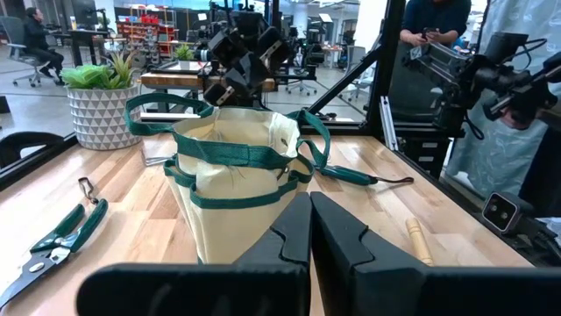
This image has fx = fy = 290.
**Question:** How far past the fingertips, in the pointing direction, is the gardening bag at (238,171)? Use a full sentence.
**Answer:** The axial distance from the jaws to the gardening bag is 7.1 centimetres.

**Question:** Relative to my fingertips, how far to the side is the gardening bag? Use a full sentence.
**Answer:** The side offset from the fingertips to the gardening bag works out to 3.8 centimetres to the left.

